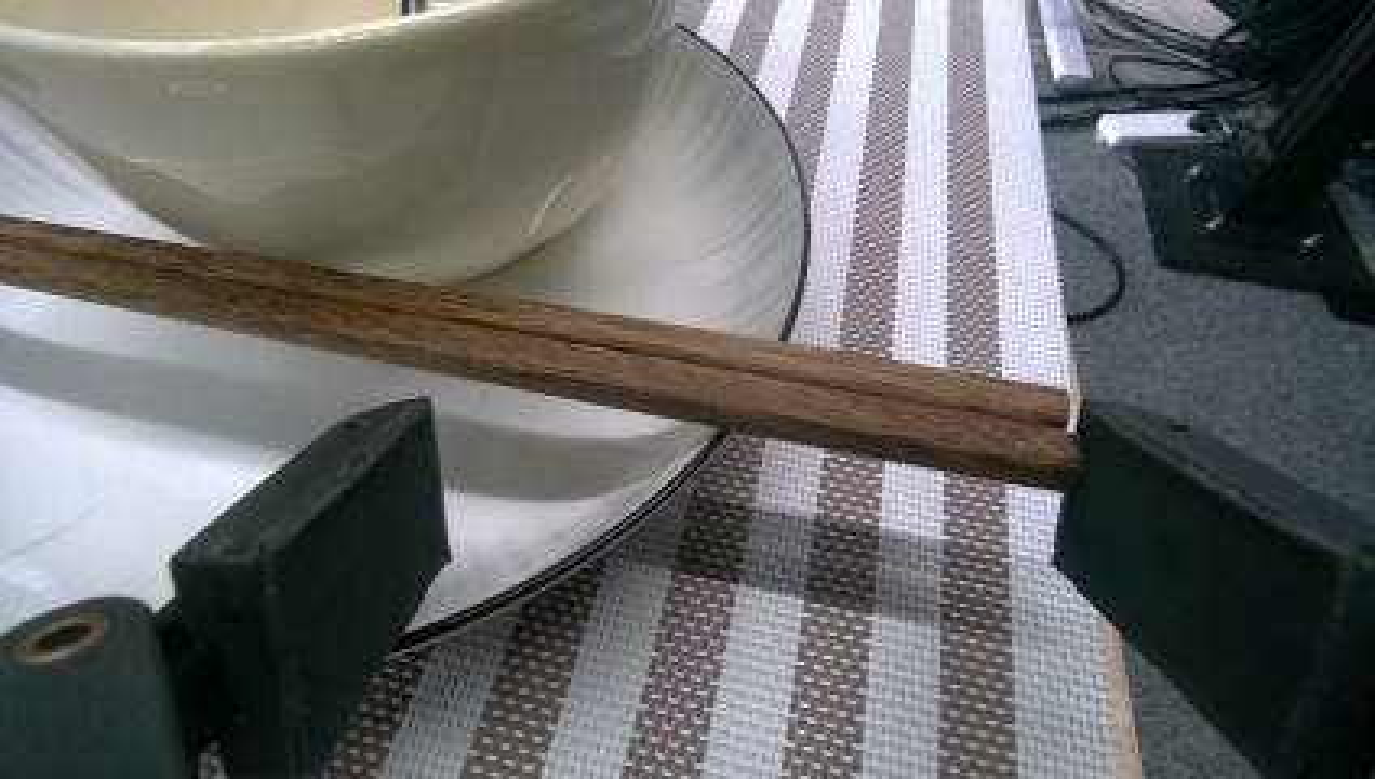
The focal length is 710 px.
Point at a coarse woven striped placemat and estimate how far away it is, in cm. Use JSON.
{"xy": [831, 624], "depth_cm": 11.5}
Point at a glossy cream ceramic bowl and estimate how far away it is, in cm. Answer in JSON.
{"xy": [342, 134], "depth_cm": 8.9}
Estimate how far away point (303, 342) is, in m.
0.094
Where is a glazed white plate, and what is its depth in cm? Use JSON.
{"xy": [160, 410], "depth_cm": 12.9}
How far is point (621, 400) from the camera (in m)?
0.088
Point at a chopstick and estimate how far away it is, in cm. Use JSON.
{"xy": [948, 420], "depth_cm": 8.3}
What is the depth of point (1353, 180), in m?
1.216
